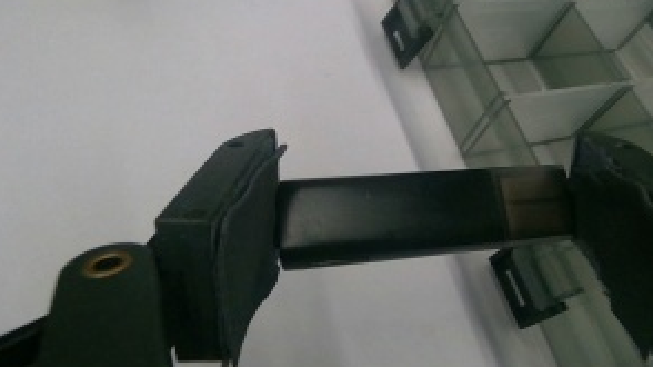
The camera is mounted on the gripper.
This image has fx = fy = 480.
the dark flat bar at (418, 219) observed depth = 0.083 metres
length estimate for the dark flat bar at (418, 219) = 0.051 metres
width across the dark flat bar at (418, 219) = 0.014 metres
